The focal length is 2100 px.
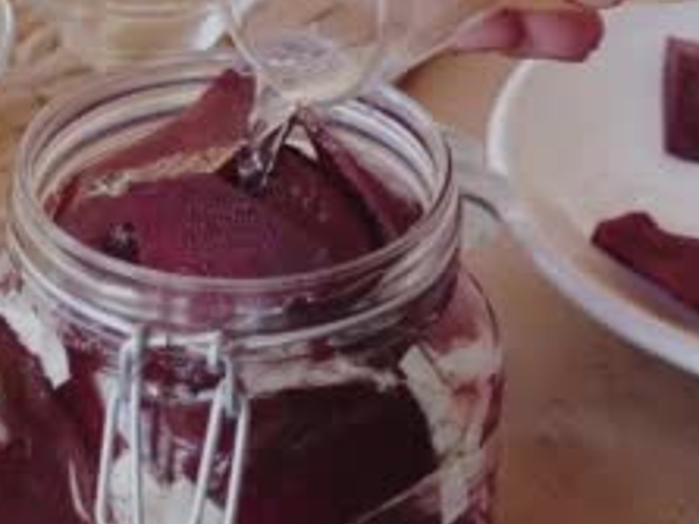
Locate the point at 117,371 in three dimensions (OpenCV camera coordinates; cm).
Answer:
(-6, 3, 56)

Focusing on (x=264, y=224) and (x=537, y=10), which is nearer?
(x=264, y=224)

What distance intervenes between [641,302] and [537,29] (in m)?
0.10

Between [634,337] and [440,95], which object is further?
[440,95]

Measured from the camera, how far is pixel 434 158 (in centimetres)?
62

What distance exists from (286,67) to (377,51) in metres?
0.03

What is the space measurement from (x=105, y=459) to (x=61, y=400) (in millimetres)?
43

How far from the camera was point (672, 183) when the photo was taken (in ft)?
2.76

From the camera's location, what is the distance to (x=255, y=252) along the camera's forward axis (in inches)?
22.4

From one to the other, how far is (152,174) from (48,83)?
0.97 feet

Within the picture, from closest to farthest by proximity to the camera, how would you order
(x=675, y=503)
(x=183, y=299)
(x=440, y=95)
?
1. (x=183, y=299)
2. (x=675, y=503)
3. (x=440, y=95)

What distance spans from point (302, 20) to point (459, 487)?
14cm

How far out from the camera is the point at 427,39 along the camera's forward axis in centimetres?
60

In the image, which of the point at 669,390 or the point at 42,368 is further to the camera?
the point at 669,390

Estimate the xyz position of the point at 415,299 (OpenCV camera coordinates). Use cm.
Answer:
(2, 1, 58)

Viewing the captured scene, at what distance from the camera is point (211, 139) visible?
0.62 metres

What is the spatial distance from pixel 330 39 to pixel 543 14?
15cm

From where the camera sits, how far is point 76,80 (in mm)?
897

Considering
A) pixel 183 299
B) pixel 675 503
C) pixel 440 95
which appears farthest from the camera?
pixel 440 95

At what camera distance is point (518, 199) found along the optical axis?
75cm

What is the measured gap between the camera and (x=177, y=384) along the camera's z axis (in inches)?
22.0

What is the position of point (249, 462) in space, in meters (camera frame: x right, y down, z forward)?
(-0.03, 0.05, 0.56)

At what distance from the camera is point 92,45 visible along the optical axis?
899 millimetres
